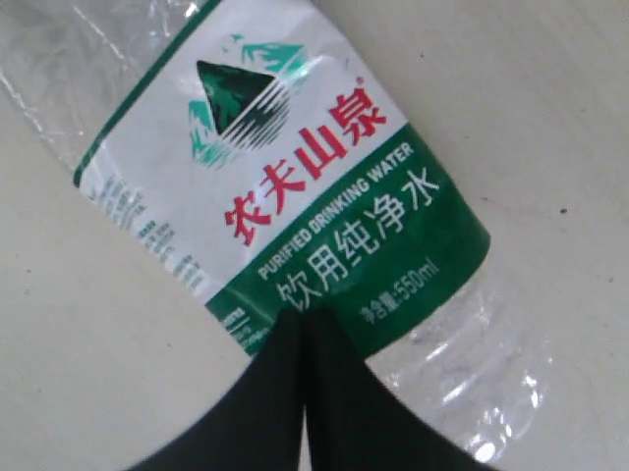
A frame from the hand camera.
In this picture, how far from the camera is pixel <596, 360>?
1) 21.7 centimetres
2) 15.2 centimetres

2

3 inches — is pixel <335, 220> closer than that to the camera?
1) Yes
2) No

2

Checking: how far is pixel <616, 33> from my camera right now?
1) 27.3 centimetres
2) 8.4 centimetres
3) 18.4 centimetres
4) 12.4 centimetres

4

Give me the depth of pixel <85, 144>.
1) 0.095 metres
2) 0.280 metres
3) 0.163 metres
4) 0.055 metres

3

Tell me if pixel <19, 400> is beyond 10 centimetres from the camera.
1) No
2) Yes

2

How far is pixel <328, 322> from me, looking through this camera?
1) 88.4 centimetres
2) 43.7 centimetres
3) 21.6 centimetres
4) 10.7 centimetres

4

